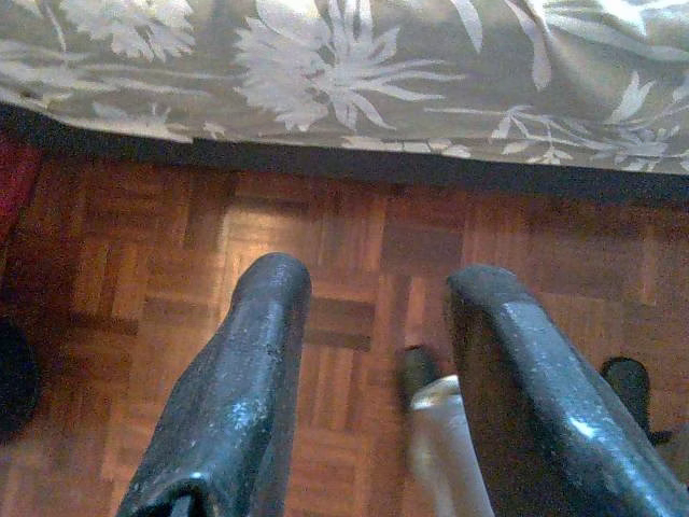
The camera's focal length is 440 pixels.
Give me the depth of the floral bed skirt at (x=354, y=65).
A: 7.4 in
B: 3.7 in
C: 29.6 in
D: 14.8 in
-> D
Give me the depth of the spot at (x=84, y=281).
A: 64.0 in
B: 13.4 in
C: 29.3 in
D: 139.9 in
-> C
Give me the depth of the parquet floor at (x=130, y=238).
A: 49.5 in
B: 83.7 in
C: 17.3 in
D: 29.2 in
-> D
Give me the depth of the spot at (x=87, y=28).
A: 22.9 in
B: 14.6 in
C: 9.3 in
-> B
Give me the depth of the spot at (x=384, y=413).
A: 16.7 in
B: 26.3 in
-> B
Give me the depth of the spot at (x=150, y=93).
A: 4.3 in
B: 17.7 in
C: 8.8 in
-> B
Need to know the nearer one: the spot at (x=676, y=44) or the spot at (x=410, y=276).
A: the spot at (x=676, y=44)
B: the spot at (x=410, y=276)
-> A
